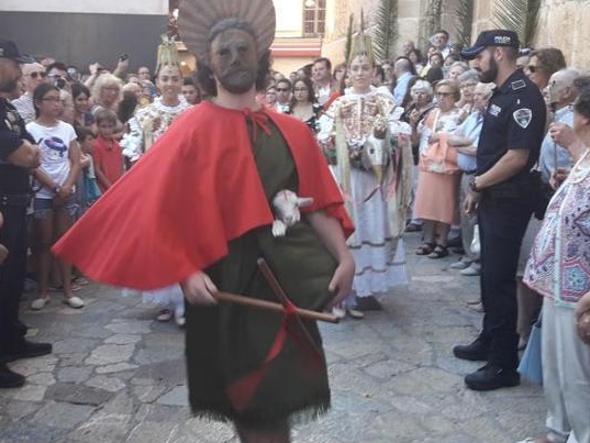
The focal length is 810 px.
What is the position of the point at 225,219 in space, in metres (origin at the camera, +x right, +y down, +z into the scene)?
(-0.26, -0.01, 2.99)

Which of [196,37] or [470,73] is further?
[470,73]

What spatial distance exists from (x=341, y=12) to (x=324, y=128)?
65.5 feet

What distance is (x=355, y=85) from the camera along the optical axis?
261 inches

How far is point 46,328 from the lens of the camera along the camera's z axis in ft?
20.2

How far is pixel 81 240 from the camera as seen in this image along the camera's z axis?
299cm

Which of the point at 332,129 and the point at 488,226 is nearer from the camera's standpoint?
the point at 488,226

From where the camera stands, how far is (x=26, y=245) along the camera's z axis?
543cm

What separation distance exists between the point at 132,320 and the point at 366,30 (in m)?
14.7

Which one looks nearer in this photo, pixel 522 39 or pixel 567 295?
pixel 567 295

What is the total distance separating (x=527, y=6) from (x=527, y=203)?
6.39 metres

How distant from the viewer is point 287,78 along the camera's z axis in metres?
9.26

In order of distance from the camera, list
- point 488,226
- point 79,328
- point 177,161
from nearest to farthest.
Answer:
1. point 177,161
2. point 488,226
3. point 79,328

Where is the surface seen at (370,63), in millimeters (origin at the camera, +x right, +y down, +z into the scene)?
(624, -1311, 6768)

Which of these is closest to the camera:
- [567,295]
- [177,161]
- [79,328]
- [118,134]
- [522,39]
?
[177,161]

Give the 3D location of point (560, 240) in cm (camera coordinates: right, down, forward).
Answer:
(122, 9, 386)

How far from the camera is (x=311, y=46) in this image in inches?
1415

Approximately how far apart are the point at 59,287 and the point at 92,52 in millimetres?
11370

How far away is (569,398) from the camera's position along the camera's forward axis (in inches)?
152

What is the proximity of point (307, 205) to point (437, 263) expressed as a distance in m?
5.64

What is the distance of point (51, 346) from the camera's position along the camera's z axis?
560 cm

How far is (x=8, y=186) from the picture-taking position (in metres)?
5.19

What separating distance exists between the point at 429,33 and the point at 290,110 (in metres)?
9.81
